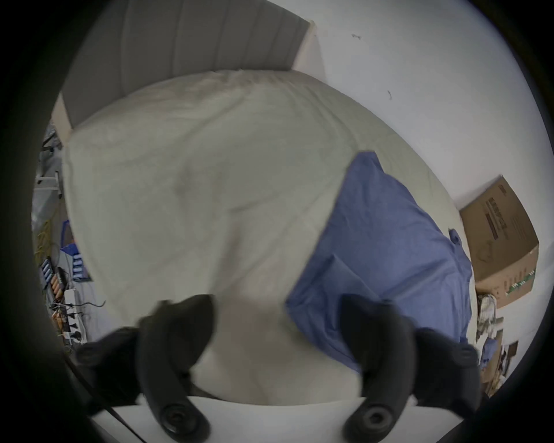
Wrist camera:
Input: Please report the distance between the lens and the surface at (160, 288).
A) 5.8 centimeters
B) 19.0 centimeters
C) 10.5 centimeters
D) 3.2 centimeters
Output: C)
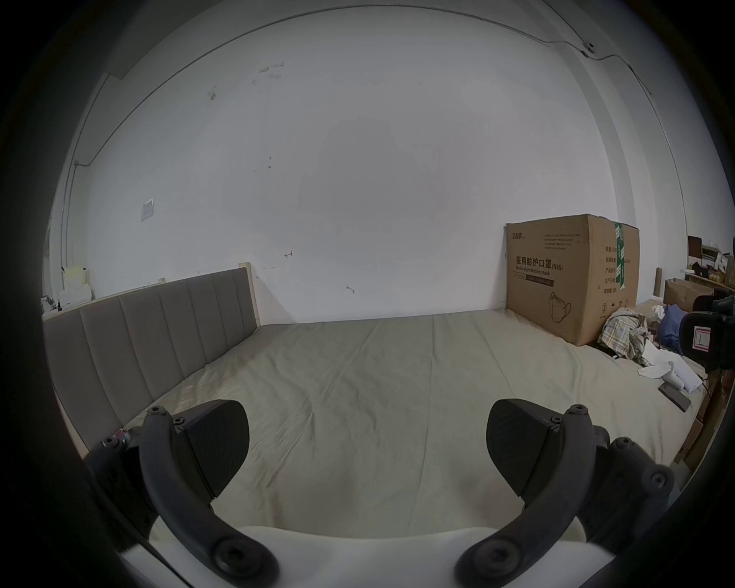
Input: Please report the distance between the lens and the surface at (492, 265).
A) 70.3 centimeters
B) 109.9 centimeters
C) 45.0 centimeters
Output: B)
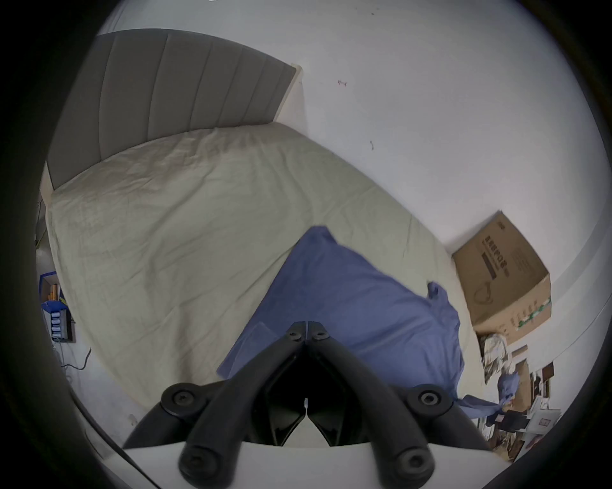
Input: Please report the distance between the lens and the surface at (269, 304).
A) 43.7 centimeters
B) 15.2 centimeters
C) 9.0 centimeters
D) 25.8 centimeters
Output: D)
